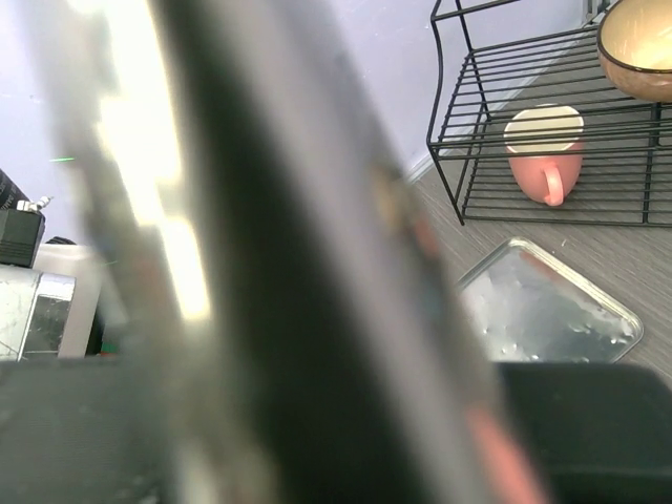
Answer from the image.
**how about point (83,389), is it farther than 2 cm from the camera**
yes

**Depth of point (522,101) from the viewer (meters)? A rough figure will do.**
0.65 m

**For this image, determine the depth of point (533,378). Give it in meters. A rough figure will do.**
0.03 m

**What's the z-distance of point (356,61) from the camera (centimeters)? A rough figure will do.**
58 cm

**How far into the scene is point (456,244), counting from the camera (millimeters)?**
577 mm

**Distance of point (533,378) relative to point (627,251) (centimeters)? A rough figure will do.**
54 cm

